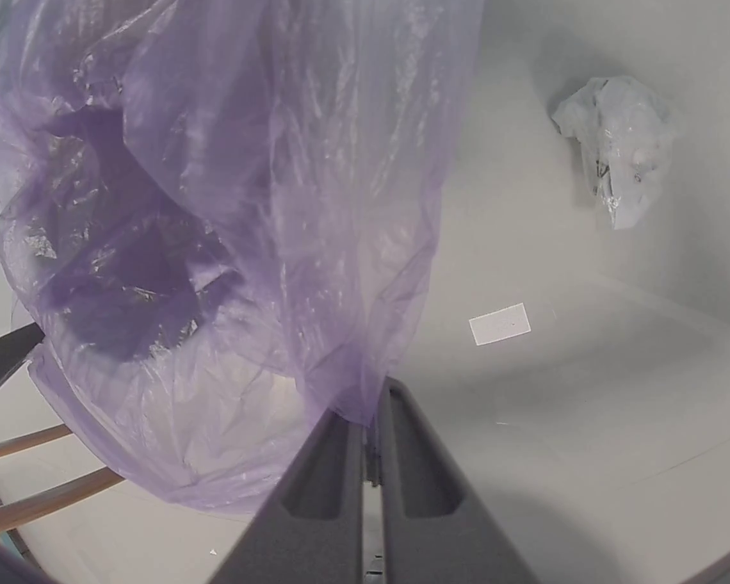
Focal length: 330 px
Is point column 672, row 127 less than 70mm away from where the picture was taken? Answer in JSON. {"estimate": false}
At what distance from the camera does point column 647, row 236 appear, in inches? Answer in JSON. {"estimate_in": 9.4}
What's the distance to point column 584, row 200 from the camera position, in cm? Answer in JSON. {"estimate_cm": 25.0}
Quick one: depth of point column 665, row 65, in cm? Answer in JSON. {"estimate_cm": 19.2}
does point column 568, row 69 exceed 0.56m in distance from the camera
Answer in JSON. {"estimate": false}
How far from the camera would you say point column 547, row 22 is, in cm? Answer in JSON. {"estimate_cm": 22.0}
